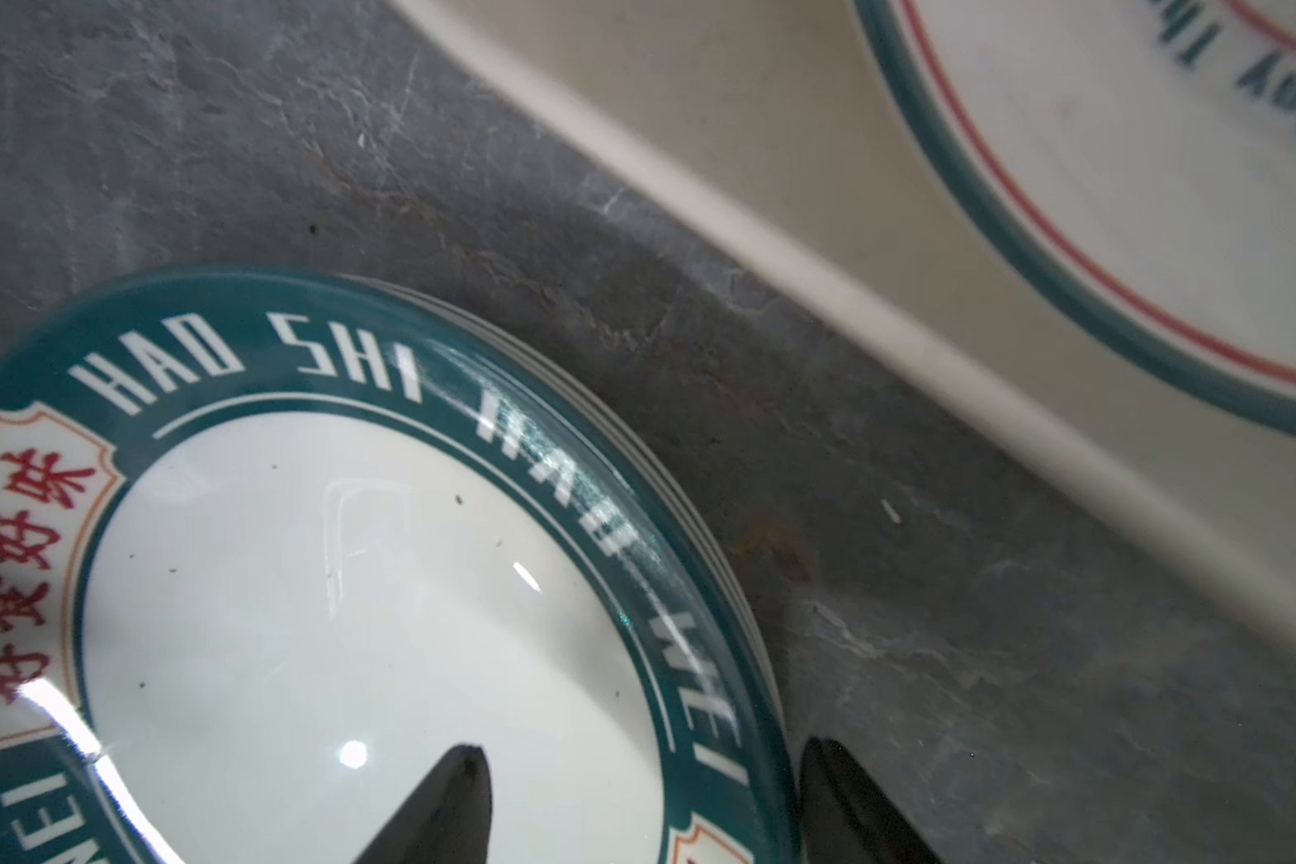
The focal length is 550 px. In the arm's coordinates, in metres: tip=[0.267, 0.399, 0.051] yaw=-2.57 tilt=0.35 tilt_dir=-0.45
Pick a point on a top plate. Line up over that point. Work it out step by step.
Top plate: at (1180, 128)
Going straight down, the gripper lands at: (650, 714)
Offset right in the image: about 0.085 m
Offset up in the image: about 0.099 m
Image right, in the arm's axes = (cos(yaw), sin(yaw)) = (cos(-2.57), sin(-2.57)) = (-0.841, -0.541)
Image up, in the arm's axes = (-sin(yaw), cos(yaw)) = (0.541, -0.841)
Move = offset right * image right + offset up * image up = 0.085 * (-0.841, -0.541) + 0.099 * (0.541, -0.841) = (-0.018, -0.129) m
Target = tip + move = (0.267, 0.399) + (-0.018, -0.129) = (0.249, 0.270) m
Distance to move = sqrt((-0.018)^2 + (-0.129)^2) = 0.130 m
Lined up to begin with (within 0.02 m)? 0.130 >= 0.02, so no
